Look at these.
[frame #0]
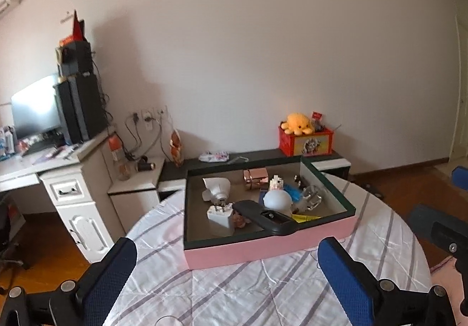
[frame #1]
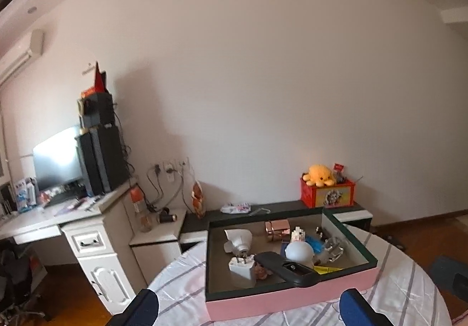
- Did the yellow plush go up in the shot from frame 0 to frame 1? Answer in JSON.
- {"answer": "no"}
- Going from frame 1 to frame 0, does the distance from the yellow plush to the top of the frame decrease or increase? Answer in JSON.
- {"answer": "decrease"}
